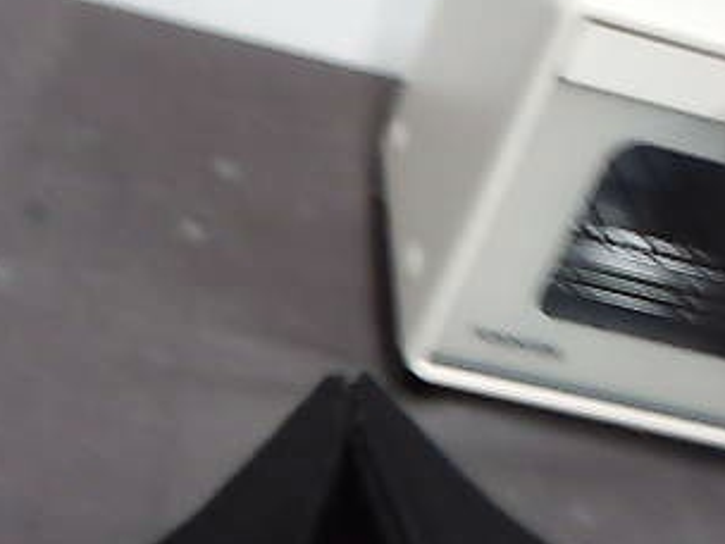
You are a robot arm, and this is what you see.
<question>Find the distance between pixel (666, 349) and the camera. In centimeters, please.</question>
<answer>About 45.9 cm.</answer>
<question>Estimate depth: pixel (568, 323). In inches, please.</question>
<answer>About 17.7 in.</answer>
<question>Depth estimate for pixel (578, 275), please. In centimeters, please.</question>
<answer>About 43.7 cm.</answer>
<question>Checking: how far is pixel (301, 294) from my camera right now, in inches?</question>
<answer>About 20.7 in.</answer>
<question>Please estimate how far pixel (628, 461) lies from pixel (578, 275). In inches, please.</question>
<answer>About 4.4 in.</answer>
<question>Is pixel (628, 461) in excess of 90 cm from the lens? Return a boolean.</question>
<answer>False</answer>
